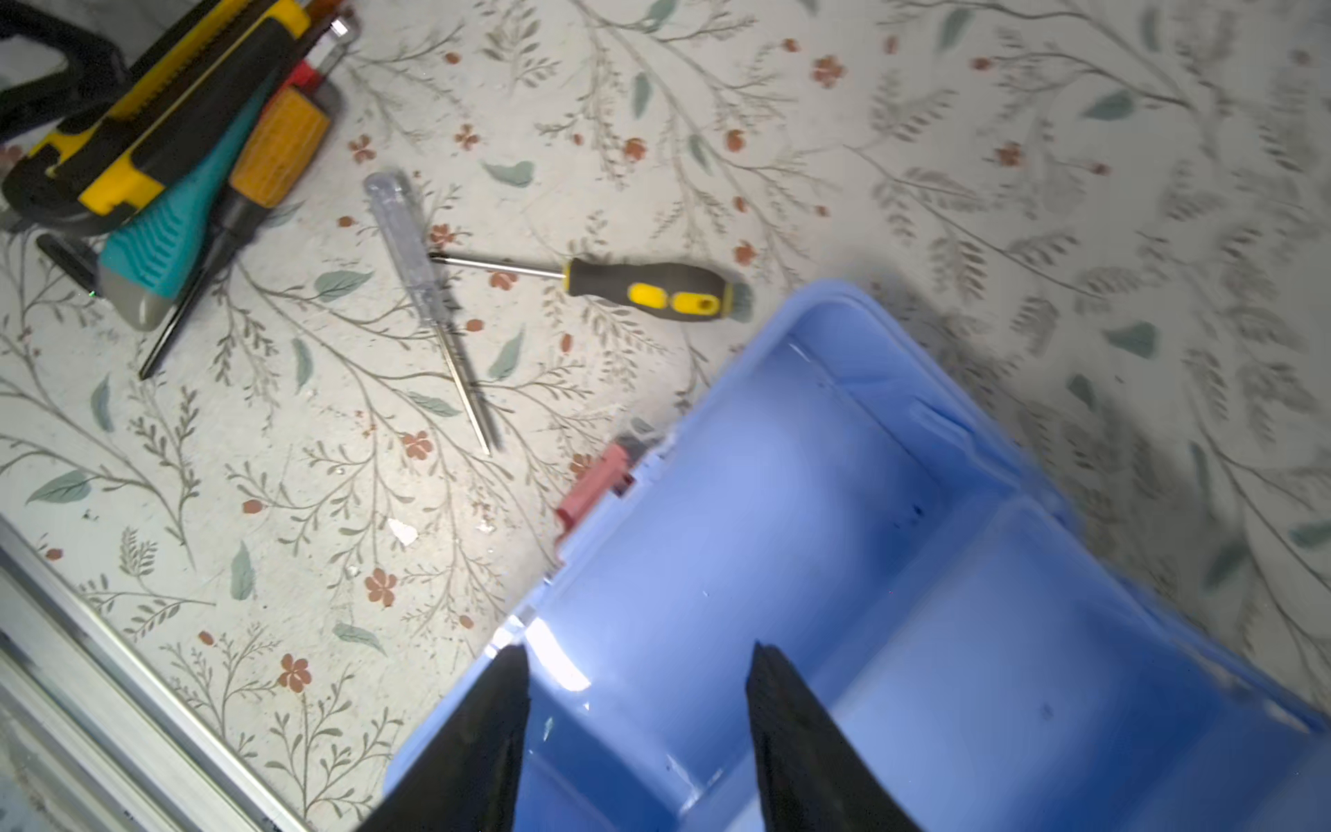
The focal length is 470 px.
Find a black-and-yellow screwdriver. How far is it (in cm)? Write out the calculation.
Pixel: (672, 290)
Endpoints: (434, 261), (736, 299)
Size in pixels = sqrt((736 - 434)**2 + (299 - 261)**2) = 304 px
Actual size ~ 15.6 cm
Distance from the camera = focal length * actual size / size in pixels = 470 * 15.6 / 304 = 24.1 cm
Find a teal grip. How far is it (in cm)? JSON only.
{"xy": [150, 252], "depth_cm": 21.9}
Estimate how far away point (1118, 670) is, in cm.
17.6
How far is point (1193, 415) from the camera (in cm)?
25.9
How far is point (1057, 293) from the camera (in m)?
0.255
